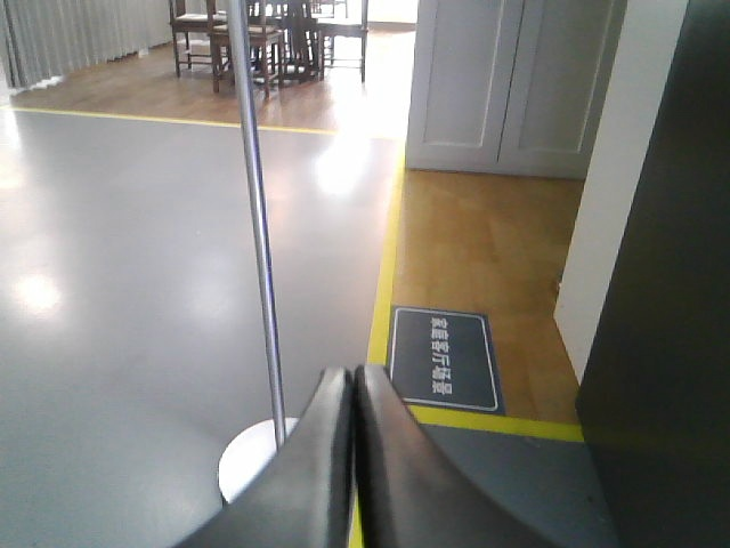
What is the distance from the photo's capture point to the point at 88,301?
1.85 m

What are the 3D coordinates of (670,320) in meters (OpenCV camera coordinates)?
(0.536, 0.117, 0.960)

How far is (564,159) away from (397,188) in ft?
3.01

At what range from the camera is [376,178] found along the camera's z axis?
296.0 centimetres

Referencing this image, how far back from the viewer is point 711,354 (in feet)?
2.72

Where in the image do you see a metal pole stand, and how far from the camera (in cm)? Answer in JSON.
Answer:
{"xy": [258, 228], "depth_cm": 92.8}

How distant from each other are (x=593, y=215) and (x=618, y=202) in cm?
17.8

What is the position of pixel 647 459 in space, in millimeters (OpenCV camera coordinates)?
(520, 369, 1005)

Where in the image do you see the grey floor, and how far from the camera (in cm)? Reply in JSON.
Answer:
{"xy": [137, 343], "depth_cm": 166.2}

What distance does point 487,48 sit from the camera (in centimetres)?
278.2

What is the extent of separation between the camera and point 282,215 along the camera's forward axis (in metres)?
2.53

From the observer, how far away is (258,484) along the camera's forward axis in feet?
0.23

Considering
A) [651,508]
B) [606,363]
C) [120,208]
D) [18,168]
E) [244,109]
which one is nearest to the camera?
[244,109]

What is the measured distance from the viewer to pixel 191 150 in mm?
3322

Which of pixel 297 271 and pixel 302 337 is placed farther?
pixel 297 271

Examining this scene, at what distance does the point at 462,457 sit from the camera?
1311 mm

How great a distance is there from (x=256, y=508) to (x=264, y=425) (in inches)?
51.78

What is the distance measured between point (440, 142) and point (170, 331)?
1872 mm

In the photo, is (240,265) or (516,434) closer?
(516,434)
